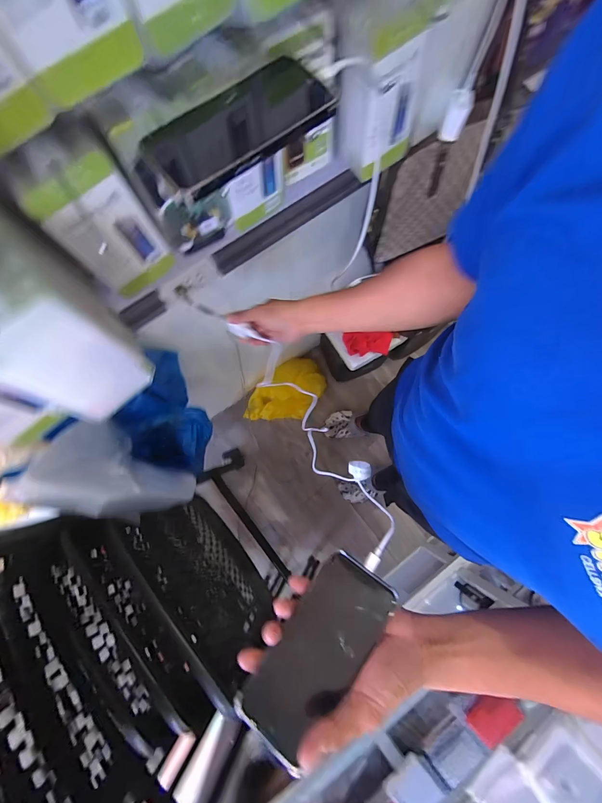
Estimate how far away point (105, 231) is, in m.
0.354
